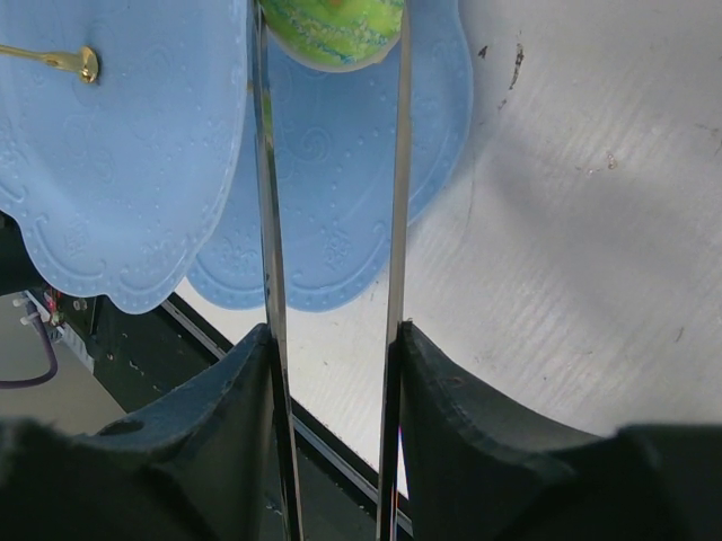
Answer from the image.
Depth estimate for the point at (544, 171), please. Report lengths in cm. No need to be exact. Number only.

21

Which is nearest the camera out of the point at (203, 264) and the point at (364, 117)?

point at (364, 117)

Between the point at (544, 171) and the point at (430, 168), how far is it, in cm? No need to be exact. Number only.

5

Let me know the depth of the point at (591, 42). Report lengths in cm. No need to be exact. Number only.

19

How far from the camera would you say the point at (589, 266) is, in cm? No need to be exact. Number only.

21

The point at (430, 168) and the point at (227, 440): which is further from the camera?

point at (430, 168)

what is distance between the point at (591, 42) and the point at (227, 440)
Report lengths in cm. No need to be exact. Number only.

20

